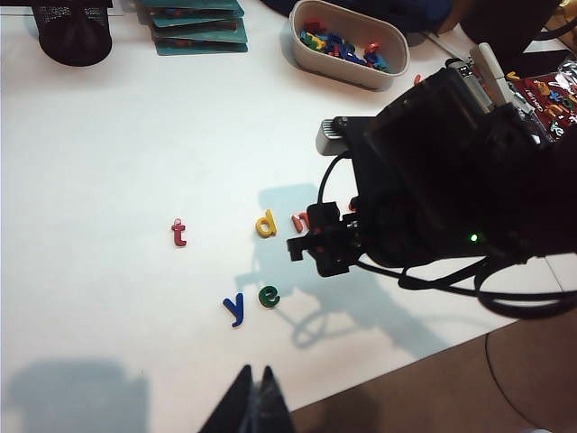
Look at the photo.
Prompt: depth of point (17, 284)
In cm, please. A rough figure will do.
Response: 40cm, roughly.

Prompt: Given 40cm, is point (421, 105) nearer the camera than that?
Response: yes

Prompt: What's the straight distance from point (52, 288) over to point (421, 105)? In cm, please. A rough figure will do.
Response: Just about 38cm.

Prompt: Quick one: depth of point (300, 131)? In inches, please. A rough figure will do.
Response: About 23in from the camera.

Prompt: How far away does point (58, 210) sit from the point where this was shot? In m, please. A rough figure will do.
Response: I'd say 0.44m.

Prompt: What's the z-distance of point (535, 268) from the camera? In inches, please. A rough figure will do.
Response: Its depth is about 23in.

